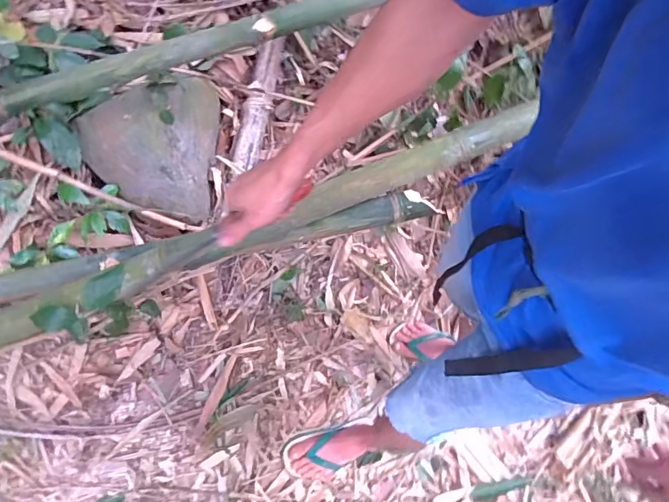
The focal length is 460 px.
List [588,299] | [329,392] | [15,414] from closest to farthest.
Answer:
1. [588,299]
2. [15,414]
3. [329,392]

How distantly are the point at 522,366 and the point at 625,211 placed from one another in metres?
0.270

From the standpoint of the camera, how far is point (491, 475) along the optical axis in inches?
48.86

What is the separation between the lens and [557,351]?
19.64 inches

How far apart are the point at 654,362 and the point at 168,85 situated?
929 millimetres

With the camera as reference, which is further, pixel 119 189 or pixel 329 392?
pixel 329 392

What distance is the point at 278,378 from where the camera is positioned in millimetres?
1159

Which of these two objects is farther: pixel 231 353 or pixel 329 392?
pixel 329 392

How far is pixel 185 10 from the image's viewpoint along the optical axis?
1.111 meters

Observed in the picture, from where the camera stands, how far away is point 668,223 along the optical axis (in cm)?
29.7

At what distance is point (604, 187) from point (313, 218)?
534 mm

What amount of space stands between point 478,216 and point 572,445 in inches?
39.79

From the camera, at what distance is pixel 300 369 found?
3.924 ft

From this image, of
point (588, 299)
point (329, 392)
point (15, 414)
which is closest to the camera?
point (588, 299)

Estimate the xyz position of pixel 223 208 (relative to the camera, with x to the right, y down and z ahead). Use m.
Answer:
(-0.265, -0.102, 1.096)

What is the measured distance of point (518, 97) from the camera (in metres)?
0.968

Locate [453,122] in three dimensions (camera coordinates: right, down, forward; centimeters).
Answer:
(25.9, -28.1, 103.1)

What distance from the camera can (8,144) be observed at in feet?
3.543

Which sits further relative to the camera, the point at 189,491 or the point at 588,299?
the point at 189,491

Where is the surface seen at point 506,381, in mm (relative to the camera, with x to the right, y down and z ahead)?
(218, 165, 601)

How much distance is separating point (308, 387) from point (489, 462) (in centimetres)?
52.7

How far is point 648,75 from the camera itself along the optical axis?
0.262 metres

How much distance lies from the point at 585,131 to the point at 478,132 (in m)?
0.500
